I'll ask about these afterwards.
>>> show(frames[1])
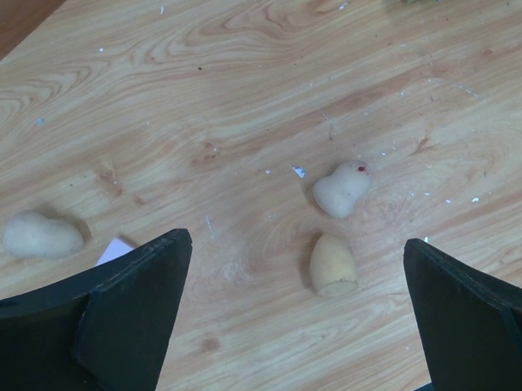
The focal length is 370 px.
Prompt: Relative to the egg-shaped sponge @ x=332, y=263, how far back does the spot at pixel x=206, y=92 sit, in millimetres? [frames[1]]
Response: ~44 millimeters.

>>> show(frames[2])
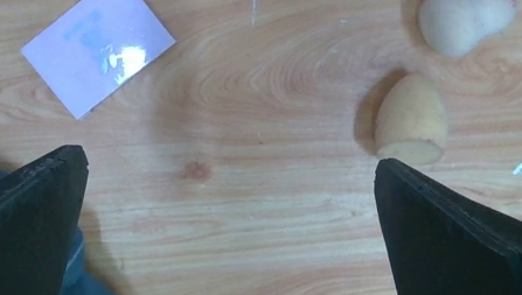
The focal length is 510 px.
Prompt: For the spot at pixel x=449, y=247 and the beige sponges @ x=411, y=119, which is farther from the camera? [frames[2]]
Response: The beige sponges @ x=411, y=119.

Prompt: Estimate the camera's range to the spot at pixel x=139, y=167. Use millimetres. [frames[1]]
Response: ~337 millimeters.

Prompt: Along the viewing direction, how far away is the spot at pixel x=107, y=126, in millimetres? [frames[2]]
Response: ~296 millimeters.

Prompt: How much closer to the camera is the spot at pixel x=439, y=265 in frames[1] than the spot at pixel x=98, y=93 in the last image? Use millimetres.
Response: 174 millimeters.

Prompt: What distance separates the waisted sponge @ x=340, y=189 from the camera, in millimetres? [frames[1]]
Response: ~295 millimeters.

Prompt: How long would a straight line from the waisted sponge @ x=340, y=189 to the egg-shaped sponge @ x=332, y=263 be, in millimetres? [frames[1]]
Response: ~60 millimeters.

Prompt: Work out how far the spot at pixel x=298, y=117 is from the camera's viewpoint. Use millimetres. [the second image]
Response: ~307 millimeters.

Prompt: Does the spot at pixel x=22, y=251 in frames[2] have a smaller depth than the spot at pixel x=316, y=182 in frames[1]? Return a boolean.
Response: True

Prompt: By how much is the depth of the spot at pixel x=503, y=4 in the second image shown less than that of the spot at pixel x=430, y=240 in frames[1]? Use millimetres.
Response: 49 millimeters.

